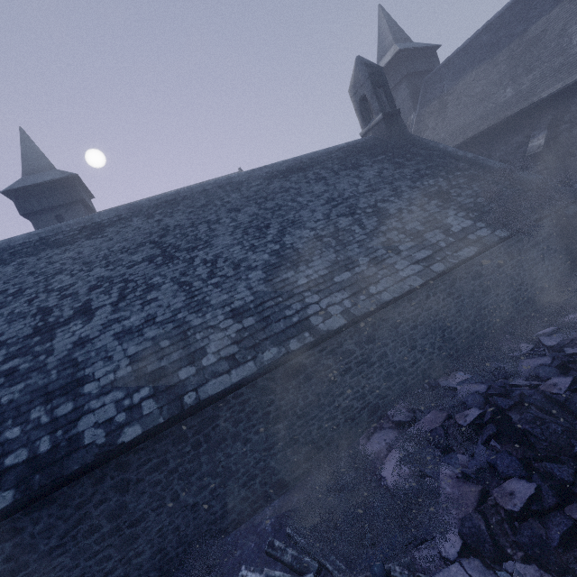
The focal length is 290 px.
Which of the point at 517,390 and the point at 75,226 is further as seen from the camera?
the point at 75,226

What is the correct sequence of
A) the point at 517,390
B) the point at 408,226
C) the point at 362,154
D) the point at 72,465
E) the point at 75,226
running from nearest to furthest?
the point at 72,465
the point at 517,390
the point at 408,226
the point at 75,226
the point at 362,154

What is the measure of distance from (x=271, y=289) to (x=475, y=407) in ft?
17.7

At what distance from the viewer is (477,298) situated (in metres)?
8.95

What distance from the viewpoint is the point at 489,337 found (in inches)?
357

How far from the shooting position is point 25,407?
19.2 ft

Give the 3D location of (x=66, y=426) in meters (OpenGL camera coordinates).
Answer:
(-4.28, -2.67, -5.56)

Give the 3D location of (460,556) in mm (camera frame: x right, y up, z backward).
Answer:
(2428, -3791, -4078)

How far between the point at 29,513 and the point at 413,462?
6884 millimetres

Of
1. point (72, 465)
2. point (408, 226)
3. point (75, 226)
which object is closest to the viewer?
point (72, 465)

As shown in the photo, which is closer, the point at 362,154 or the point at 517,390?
the point at 517,390

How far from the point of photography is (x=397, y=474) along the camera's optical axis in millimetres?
5699

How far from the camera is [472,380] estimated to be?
738cm

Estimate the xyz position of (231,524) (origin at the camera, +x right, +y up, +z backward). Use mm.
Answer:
(-1212, -4989, -6105)

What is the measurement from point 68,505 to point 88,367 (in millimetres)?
2521

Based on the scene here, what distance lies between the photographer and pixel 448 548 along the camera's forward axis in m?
4.22

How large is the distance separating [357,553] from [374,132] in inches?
672

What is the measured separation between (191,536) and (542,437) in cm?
670

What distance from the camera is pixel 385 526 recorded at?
15.5 ft

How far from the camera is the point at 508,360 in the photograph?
735cm

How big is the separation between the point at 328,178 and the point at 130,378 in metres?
10.4

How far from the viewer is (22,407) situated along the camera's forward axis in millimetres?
5848

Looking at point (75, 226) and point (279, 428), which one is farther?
point (75, 226)
